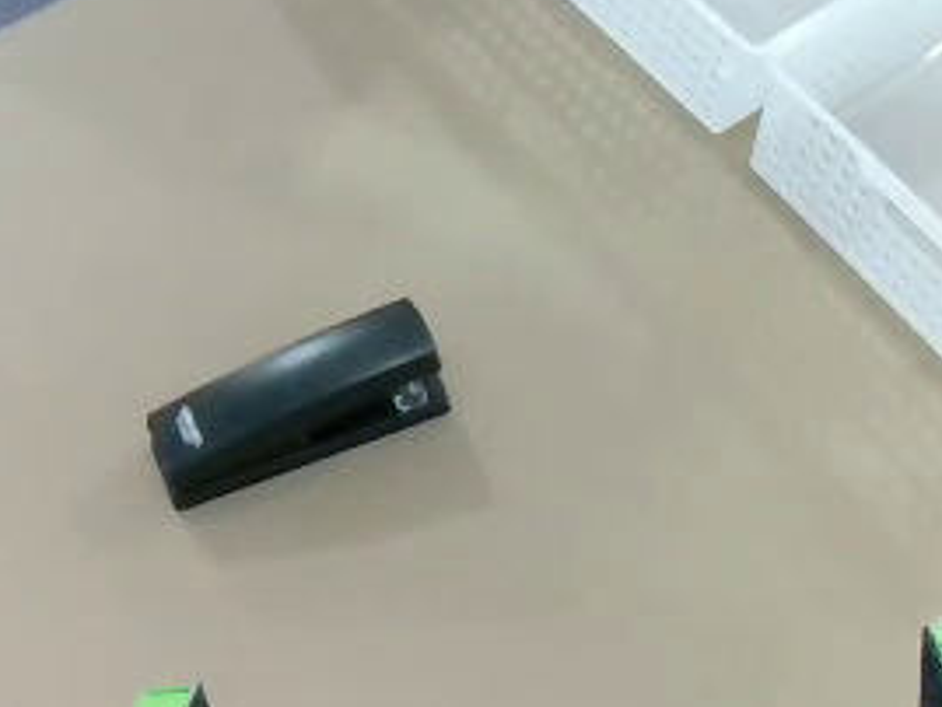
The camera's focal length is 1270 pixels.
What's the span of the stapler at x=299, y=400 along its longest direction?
11.4 centimeters.

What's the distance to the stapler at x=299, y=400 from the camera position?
47.6 centimeters.

